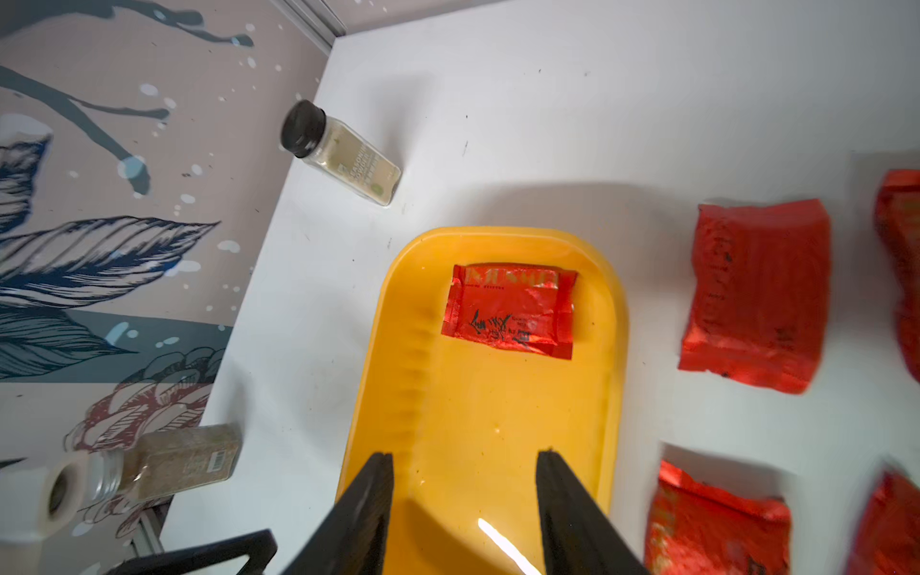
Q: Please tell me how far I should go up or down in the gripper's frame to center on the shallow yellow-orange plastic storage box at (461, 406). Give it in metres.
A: 0.103 m down
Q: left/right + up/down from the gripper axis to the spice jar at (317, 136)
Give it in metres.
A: 0.119 m to the left, 0.071 m up
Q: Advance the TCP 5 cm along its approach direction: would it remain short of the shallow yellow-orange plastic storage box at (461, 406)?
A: Yes
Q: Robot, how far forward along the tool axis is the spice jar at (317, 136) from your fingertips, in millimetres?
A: 221 mm
